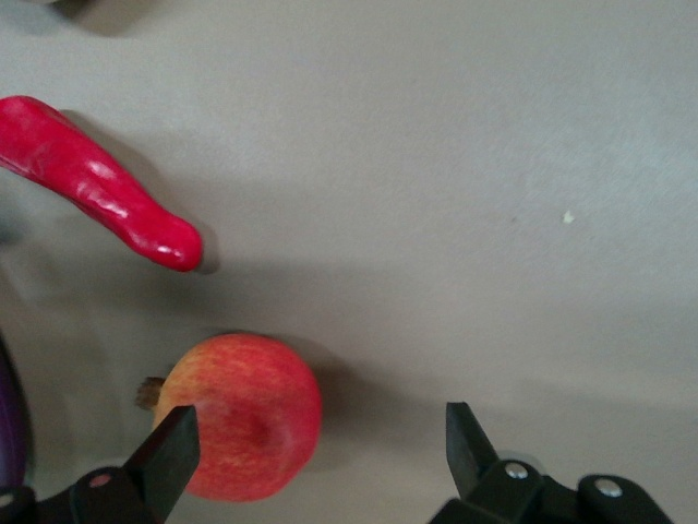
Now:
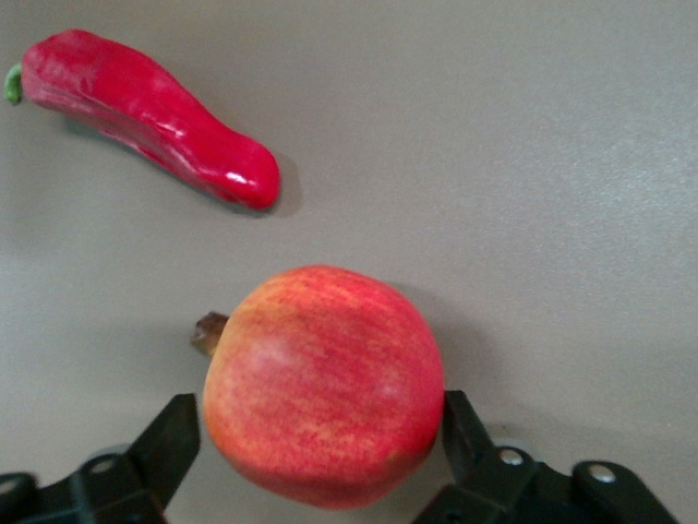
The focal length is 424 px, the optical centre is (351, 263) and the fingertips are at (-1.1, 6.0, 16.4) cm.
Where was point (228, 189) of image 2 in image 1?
[160, 260]
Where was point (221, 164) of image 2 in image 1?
[154, 240]
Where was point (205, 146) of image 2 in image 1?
[141, 225]
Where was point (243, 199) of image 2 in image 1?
[172, 267]
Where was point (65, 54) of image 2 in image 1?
[16, 132]
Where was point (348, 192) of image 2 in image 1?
[257, 257]
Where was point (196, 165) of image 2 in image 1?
[135, 240]
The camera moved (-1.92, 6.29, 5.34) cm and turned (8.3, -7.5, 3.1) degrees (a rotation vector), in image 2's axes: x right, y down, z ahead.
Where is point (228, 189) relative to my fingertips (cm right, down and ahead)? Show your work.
Same point in image 1: (160, 260)
Lens distortion: small
With the camera's turn undone = (160, 260) rotated by (-8.3, 7.5, -3.1) degrees = (224, 329)
Shift in y = 329 - 189 = 140 px
Pixels from centre = 329 - 263 = 66 px
Depth = (focal length × move down - pixels from centre × move ahead) / shift = (424 × 6.29 - 66 × 5.34) / 140 = (2666.96 - 352.44) / 140 = 2314.52 / 140 = 16.5 cm
Right of the camera = (x - centre x) × depth / focal length = (228 - 351) × 16.5 / 424 = -4.8 cm
Down from the camera = (y - centre y) × depth / focal length = (189 - 263) × 16.5 / 424 = -2.9 cm
Offset = (right, down, depth) - fingertips = (-4.8, -2.9, 16.5) - (-1.1, 6.0, 16.4) = (-3.7, -8.9, 0.1) cm
Between the fingers? no
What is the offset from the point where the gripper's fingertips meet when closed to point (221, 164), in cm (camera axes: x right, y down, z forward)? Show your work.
Same point in image 1: (154, 240)
Lens distortion: small
With the camera's turn undone = (154, 240) rotated by (-8.3, 7.5, -3.1) degrees = (218, 310)
Shift in y = 310 - 164 = 146 px
Pixels from centre = 310 - 263 = 47 px
Depth = (focal length × move down - pixels from centre × move ahead) / shift = (424 × 6.29 - 47 × 5.34) / 146 = (2666.96 - 250.98) / 146 = 2415.98 / 146 = 16.5 cm
Right of the camera = (x - centre x) × depth / focal length = (221 - 351) × 16.5 / 424 = -5.1 cm
Down from the camera = (y - centre y) × depth / focal length = (164 - 263) × 16.5 / 424 = -3.9 cm
Offset = (right, down, depth) - fingertips = (-5.1, -3.9, 16.5) - (-1.1, 6.0, 16.4) = (-4.0, -9.9, 0.1) cm
Between the fingers? no
